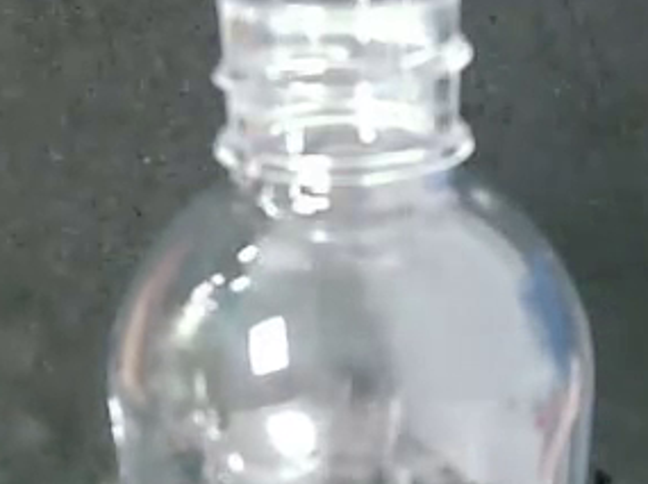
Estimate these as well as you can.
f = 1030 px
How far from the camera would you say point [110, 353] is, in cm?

20.7

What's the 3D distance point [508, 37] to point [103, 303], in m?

0.099

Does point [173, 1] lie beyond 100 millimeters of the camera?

yes

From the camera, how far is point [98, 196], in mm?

216

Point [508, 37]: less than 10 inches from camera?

yes

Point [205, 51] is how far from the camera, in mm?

219

